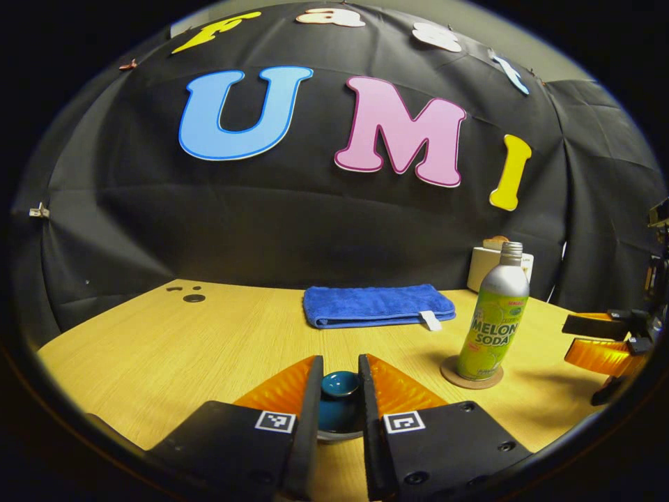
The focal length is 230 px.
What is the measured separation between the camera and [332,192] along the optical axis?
501 mm

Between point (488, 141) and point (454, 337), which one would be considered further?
point (488, 141)

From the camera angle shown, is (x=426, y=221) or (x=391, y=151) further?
(x=426, y=221)

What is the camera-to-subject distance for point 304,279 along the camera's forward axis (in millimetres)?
561

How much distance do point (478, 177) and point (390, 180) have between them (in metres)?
0.290

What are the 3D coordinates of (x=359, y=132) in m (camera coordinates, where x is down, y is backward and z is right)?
(-0.327, -0.466, 0.058)

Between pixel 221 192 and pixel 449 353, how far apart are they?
590mm

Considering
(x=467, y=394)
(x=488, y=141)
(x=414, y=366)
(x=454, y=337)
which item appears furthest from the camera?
(x=488, y=141)

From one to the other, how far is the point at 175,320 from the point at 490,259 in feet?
2.574

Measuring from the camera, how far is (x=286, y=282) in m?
0.557

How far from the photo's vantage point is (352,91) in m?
0.439

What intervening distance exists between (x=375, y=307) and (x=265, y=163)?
0.430 m

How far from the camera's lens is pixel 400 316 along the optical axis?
0.386 meters

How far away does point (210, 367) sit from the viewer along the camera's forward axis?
0.665 ft

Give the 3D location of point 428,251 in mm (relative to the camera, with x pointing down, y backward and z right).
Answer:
(1, -576, 260)

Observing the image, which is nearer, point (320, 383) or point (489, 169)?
point (320, 383)

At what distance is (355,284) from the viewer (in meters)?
0.581

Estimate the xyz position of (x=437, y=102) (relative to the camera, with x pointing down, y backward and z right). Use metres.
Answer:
(-0.494, -0.455, 0.294)

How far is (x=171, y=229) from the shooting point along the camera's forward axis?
1.532 feet

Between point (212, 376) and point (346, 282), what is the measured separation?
431 millimetres

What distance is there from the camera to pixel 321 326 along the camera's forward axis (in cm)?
35.6

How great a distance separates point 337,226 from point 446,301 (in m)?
0.323

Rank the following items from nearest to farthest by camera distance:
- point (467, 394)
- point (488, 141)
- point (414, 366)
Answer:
point (467, 394) → point (414, 366) → point (488, 141)
